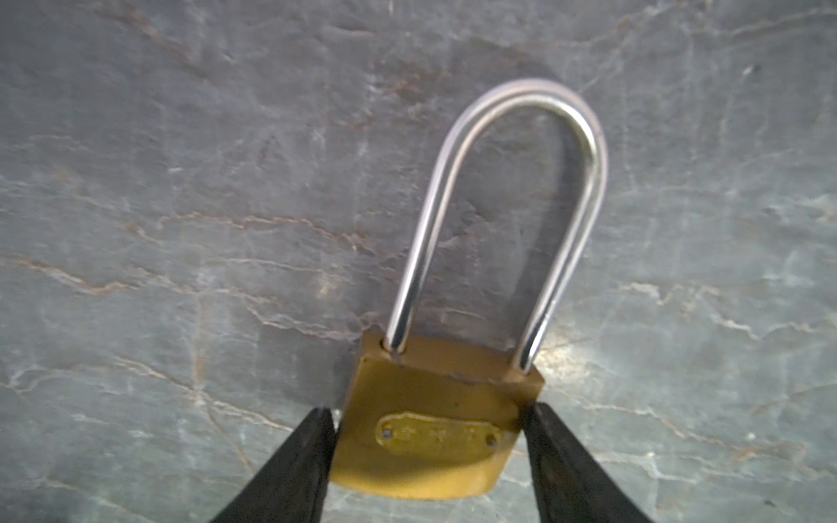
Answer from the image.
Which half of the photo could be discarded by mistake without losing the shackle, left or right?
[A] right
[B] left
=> B
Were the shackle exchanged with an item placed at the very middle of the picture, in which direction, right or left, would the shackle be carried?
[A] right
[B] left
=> B
